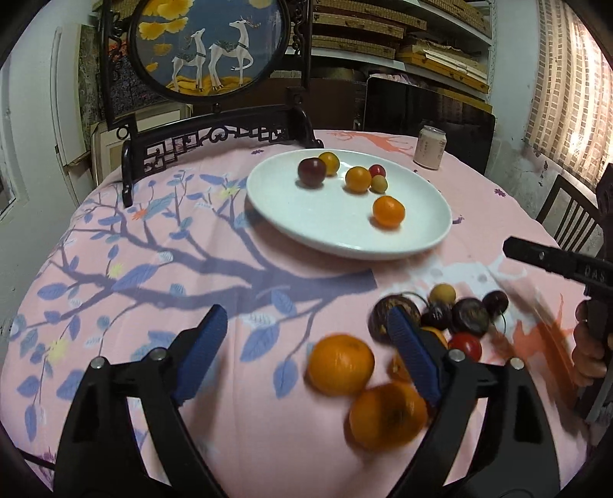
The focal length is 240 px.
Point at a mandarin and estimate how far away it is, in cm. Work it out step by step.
Position in the image: (389, 211)
Edge pixels: (374, 201), (401, 222)
Size in pixels = √((401 − 374)² + (222 − 201)²) = 34 px
True size ≈ 3.8 cm
Depth = focal length × true size ÷ size in pixels = 240 × 3.8 ÷ 34 = 26.8 cm
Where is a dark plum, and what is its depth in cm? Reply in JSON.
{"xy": [312, 171], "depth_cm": 30.2}
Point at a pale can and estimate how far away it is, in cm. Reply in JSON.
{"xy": [431, 152], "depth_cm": 43.1}
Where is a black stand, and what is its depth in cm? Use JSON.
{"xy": [215, 50], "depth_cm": 28.3}
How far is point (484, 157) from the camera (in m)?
1.18
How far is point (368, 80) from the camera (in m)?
0.90
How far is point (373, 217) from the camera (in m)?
0.27
